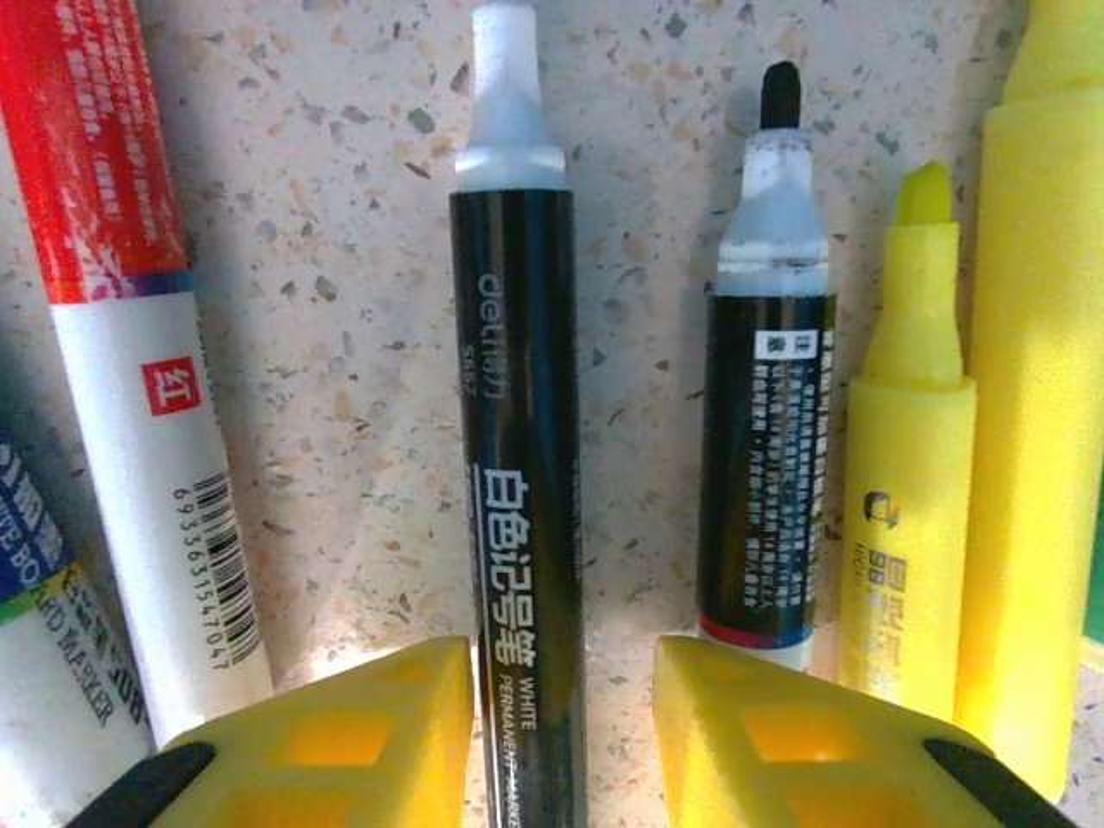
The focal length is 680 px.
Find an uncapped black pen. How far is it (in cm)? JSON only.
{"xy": [518, 430], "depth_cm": 7.8}
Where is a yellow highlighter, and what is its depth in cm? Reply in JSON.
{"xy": [908, 520], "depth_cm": 8.4}
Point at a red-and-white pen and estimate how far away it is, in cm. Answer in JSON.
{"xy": [130, 397], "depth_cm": 7.7}
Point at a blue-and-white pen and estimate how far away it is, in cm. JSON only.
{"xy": [31, 604], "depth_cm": 8.4}
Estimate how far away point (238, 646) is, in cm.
8.9
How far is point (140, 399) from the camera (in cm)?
7.7
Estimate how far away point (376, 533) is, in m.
0.097
